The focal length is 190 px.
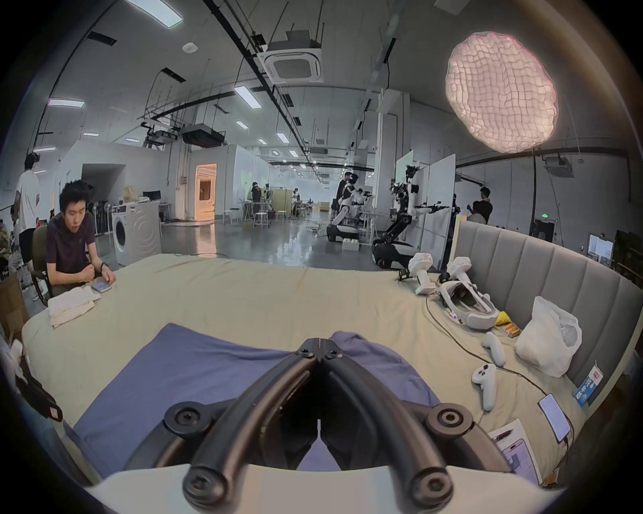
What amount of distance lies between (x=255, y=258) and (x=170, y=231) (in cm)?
366.4

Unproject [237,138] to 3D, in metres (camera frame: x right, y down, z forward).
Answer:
(-3.319, -4.651, 6.050)

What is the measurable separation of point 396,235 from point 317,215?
4339 mm

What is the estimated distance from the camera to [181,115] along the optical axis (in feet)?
14.022

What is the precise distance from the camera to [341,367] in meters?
0.077

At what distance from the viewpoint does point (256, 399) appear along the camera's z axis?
55 millimetres

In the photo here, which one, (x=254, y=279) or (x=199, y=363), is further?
(x=254, y=279)

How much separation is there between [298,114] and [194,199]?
5.154 meters

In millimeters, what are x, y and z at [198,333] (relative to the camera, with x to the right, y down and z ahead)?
(-332, 206, 417)

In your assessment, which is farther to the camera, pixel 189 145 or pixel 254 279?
pixel 189 145

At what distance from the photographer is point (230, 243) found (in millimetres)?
3578

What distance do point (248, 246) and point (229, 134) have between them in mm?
5545

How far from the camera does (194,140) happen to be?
4908mm

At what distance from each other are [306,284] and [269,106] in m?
6.825

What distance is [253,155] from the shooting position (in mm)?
6502

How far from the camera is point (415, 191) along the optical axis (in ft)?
7.337

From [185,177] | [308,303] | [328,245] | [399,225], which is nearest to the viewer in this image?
[308,303]

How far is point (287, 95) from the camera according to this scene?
192.94 inches

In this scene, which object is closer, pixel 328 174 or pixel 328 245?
pixel 328 245

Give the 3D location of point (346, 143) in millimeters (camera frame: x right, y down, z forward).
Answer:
(986, -4644, 6835)

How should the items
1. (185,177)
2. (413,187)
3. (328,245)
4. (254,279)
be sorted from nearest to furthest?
(254,279), (413,187), (328,245), (185,177)

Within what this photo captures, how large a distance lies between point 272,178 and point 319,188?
1922 mm

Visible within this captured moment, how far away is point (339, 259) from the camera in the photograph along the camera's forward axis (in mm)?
3030
